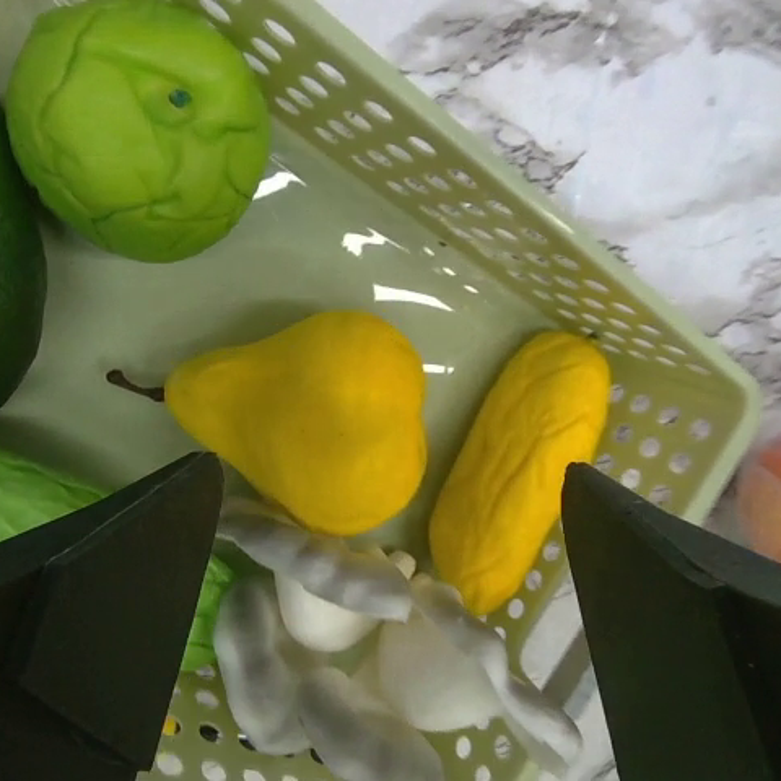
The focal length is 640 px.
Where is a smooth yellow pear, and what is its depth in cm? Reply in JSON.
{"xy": [313, 410], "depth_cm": 19.1}
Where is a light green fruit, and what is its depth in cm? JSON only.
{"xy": [139, 126], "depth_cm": 14.7}
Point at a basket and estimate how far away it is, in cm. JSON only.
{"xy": [384, 212], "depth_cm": 24.1}
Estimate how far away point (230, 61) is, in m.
0.156
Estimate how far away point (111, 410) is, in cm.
22.3
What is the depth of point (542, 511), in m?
0.250
